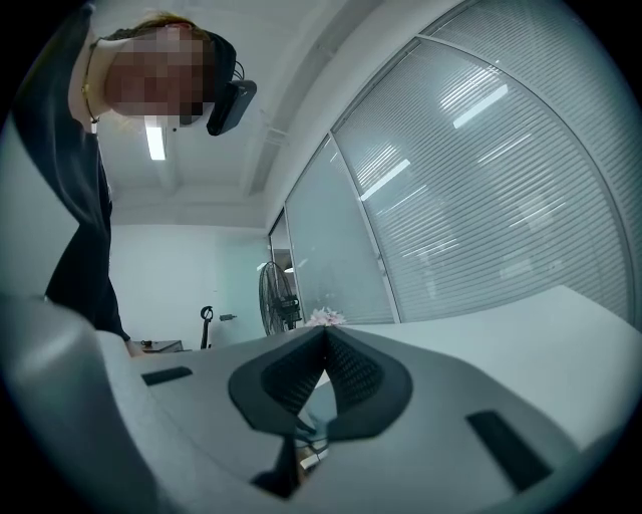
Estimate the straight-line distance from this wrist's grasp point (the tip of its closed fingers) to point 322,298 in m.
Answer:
1.227

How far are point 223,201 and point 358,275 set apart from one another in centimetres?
285.2

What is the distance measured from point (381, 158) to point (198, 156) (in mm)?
2823

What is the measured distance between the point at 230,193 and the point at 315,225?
236.5 centimetres

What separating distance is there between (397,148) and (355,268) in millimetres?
767

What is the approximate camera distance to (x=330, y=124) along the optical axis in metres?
1.109

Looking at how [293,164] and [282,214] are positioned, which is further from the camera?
[282,214]

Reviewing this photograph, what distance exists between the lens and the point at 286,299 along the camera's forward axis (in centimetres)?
124.2

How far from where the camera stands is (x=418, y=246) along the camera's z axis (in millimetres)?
643

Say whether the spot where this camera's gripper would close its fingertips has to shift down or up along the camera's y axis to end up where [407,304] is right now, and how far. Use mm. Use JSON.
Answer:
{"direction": "down", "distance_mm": 203}

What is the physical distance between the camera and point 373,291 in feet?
2.818

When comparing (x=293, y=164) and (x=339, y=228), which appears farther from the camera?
(x=293, y=164)

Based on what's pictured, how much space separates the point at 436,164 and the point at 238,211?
295.1cm

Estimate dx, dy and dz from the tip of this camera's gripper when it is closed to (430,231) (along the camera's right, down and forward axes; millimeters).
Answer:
(485, -152, 487)

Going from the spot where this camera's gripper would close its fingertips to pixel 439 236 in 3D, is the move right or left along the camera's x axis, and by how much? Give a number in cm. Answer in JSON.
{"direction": "right", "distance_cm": 50.9}

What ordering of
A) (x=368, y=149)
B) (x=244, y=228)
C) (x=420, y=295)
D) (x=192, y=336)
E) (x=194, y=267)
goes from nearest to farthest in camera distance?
(x=420, y=295) → (x=368, y=149) → (x=192, y=336) → (x=194, y=267) → (x=244, y=228)

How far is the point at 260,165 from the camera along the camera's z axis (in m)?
2.440

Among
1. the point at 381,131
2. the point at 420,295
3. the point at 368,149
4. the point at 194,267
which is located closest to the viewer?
the point at 420,295

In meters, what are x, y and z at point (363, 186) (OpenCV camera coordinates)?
(0.254, -0.431, 0.909)

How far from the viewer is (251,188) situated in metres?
2.736

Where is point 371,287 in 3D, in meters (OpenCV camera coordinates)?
(0.285, 0.205, 0.873)

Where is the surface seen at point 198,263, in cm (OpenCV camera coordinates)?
(-189.8, 15.2, 189.9)

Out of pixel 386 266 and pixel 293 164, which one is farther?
pixel 293 164

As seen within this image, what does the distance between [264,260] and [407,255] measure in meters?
2.256

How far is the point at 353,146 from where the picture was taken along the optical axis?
96.3 centimetres

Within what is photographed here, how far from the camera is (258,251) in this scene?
8.055 ft

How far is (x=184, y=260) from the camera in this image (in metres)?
1.800
